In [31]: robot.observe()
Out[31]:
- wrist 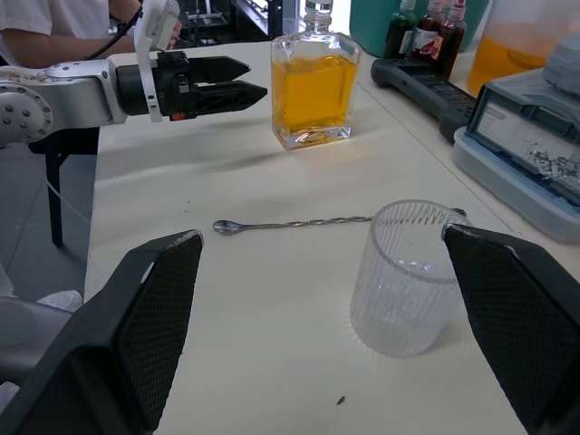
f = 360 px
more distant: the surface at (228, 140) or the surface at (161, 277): the surface at (228, 140)
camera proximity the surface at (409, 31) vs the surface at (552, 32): the surface at (552, 32)
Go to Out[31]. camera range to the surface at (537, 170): 34.8 cm
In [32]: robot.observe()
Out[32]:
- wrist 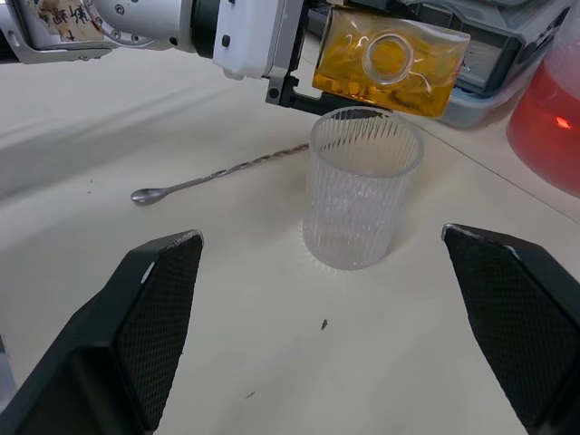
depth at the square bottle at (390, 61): 21.1 cm
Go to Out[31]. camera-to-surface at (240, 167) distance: 40.6 cm
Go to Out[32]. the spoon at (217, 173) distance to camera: 31.7 cm
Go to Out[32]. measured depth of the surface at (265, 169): 32.7 cm
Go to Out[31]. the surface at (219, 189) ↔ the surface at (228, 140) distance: 9.3 cm
